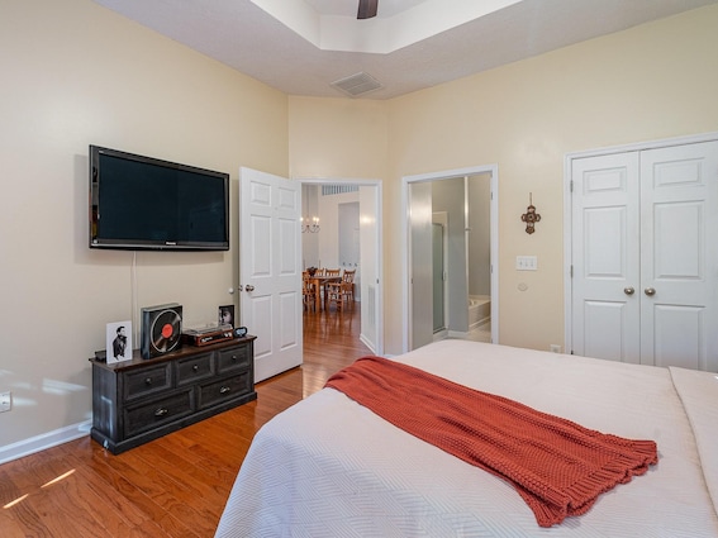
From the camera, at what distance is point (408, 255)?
419 cm

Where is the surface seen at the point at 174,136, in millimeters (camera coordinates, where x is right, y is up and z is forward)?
(-1518, 1090, 3026)

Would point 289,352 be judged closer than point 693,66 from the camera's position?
No

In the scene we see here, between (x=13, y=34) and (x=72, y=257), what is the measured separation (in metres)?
1.35

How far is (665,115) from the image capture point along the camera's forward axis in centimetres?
291

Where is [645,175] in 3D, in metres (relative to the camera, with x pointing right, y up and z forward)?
(2.17, 0.71, 2.97)

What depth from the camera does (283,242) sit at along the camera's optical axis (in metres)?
3.83

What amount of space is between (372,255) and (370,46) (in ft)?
8.38

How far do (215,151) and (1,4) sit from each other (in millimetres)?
1562

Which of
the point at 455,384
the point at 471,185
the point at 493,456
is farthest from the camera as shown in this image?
the point at 471,185

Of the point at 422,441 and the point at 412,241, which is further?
the point at 412,241

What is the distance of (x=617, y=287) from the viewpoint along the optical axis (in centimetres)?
310

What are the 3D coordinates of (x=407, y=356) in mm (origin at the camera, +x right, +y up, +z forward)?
(256, -470, 2045)

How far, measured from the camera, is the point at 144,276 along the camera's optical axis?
2821 millimetres

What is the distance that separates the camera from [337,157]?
165 inches

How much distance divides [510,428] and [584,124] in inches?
116

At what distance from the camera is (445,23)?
295 cm

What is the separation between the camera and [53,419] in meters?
2.31

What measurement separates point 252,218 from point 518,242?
96.5 inches

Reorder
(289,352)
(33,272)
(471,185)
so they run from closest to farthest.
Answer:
1. (33,272)
2. (289,352)
3. (471,185)

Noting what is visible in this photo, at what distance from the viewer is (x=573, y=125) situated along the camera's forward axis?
3.24 metres

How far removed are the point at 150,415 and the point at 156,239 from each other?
4.03ft

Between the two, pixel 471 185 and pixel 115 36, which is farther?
pixel 471 185
